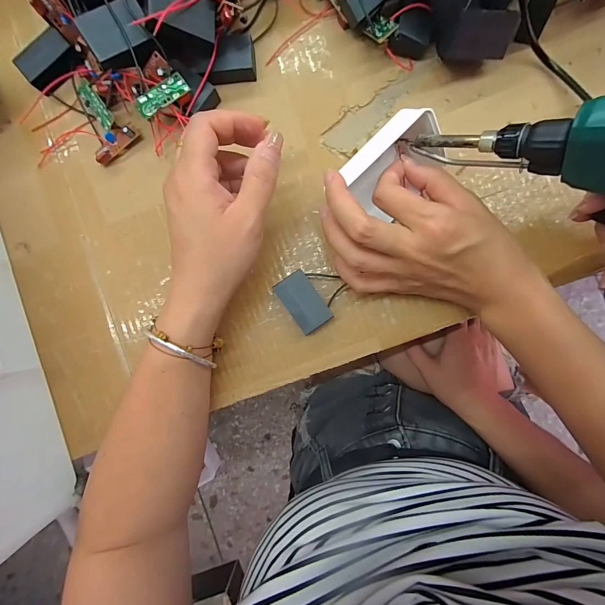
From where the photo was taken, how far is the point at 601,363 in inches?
7.41

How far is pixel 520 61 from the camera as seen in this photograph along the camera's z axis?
266 mm

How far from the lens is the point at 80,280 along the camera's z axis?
0.287m

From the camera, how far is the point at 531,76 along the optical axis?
26.6 centimetres

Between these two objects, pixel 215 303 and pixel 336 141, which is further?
pixel 336 141

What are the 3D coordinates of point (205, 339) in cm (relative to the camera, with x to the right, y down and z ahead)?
(-6.8, 2.6, 22.7)

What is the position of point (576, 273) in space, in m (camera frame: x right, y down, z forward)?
(0.221, -0.023, 0.261)

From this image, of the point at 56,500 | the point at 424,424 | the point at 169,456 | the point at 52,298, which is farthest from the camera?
the point at 424,424

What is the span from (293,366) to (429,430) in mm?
199

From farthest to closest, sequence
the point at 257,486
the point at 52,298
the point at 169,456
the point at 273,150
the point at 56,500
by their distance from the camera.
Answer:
the point at 257,486, the point at 52,298, the point at 56,500, the point at 169,456, the point at 273,150

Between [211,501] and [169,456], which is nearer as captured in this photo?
[169,456]

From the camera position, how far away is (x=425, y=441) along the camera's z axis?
0.360 meters

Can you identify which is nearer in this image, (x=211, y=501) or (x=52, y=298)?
(x=52, y=298)

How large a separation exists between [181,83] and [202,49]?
0.136 feet

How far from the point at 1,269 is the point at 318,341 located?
0.905 feet

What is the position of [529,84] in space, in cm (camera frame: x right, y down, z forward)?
(18.7, -18.0, 26.6)

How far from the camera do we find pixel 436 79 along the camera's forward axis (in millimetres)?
271

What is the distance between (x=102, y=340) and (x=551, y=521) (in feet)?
1.184

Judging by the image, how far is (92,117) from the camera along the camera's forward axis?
0.284 meters

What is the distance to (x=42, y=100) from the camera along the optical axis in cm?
28.9

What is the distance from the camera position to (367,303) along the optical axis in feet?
0.887

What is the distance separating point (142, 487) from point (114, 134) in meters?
0.287

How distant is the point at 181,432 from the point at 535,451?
34.3 centimetres
